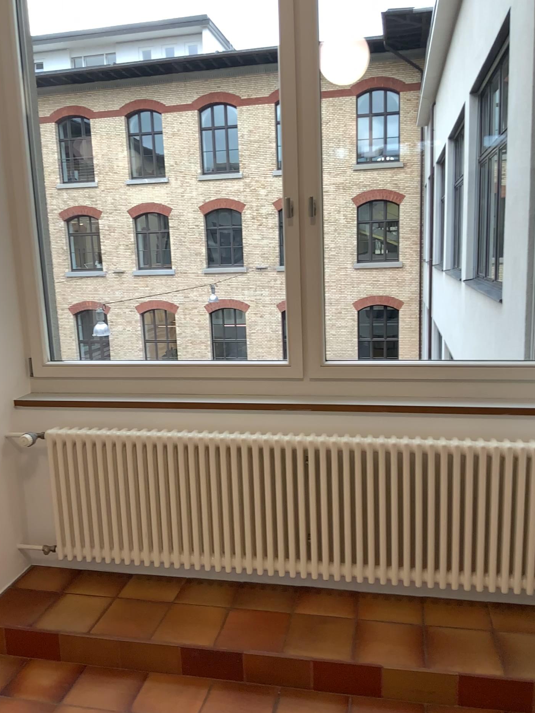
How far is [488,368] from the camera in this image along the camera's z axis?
7.94 ft

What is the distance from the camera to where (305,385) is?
2551mm

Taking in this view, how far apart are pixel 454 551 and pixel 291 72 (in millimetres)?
1956

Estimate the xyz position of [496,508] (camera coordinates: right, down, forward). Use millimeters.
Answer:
(869, 576, 2302)

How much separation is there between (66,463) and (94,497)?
20 centimetres

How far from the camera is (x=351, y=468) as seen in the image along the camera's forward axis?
243 cm

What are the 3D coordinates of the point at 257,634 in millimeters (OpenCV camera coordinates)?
(-38, 1037, 2274)

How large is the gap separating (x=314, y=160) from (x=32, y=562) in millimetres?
2199

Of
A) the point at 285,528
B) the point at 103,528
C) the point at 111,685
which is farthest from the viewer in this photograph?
the point at 103,528

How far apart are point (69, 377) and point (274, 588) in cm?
130

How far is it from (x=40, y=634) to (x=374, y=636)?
1289mm

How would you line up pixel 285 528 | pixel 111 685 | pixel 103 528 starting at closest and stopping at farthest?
pixel 111 685
pixel 285 528
pixel 103 528

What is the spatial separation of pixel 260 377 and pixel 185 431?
39 cm

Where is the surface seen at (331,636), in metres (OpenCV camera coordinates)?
(0.24, 1.03, 2.25)

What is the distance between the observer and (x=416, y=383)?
2466 millimetres

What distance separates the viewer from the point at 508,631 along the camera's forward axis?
2242mm

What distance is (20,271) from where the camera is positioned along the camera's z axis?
2783 mm

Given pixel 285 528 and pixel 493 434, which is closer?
pixel 493 434

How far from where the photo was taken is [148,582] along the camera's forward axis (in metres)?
2.68

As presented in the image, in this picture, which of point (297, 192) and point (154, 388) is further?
point (154, 388)

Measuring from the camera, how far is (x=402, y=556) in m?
2.42

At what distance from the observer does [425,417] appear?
2437mm
